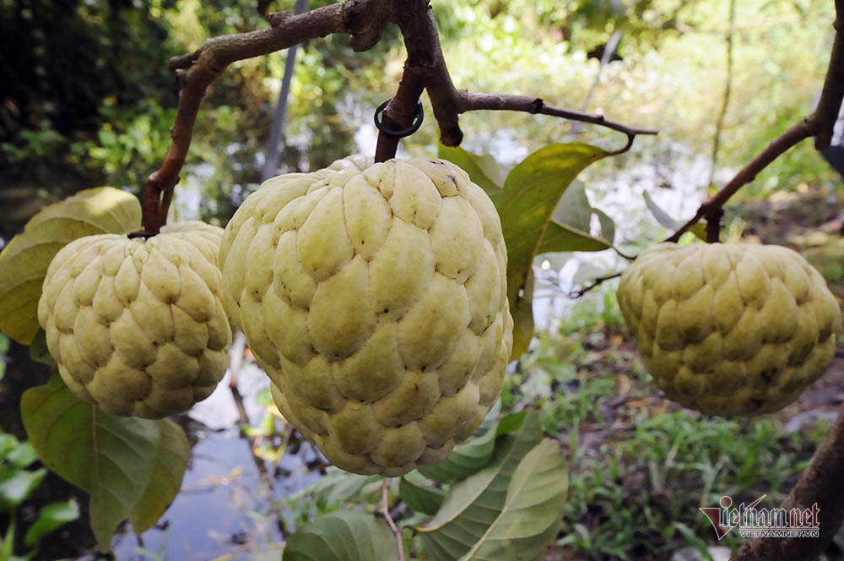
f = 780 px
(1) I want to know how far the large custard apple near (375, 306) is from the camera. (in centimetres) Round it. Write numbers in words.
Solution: twenty-seven centimetres
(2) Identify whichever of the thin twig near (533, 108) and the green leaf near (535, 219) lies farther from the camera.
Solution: the green leaf
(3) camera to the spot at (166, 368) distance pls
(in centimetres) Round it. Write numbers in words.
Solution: thirty-seven centimetres
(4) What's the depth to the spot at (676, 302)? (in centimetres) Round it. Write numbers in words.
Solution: forty-four centimetres
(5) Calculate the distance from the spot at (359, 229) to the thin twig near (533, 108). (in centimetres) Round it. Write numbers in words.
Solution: twelve centimetres
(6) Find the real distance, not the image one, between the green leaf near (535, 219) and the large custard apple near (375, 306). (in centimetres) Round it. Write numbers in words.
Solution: eighteen centimetres
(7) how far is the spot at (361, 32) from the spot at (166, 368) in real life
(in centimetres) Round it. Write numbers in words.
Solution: eighteen centimetres
